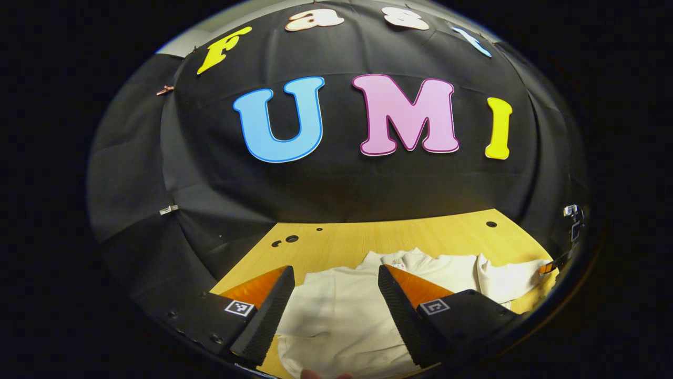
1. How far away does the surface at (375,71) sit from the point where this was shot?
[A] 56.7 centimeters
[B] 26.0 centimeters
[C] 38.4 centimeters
C
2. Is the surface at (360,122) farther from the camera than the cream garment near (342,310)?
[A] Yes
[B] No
A
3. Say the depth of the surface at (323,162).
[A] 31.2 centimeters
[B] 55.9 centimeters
B
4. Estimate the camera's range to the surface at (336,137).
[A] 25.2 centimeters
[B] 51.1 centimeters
B
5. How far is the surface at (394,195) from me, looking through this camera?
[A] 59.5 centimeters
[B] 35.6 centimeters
A
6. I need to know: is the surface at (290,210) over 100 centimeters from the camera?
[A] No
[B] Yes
A
